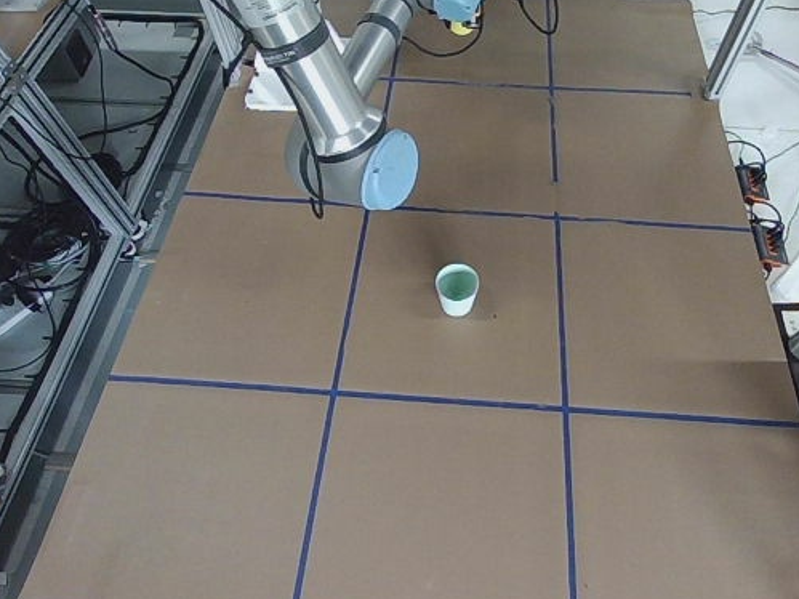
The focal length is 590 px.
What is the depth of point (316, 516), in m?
0.912
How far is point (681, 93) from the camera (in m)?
1.448
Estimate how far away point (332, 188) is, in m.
0.863
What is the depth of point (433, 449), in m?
0.968
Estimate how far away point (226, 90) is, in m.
1.449
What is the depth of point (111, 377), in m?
1.032
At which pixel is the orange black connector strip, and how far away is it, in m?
(770, 237), 1.285 m
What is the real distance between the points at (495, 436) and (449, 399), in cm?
9.9
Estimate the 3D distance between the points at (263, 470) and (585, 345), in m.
0.587
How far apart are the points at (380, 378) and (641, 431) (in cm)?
44.8
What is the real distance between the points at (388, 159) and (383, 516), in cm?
54.8
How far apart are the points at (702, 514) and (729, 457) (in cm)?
10.7
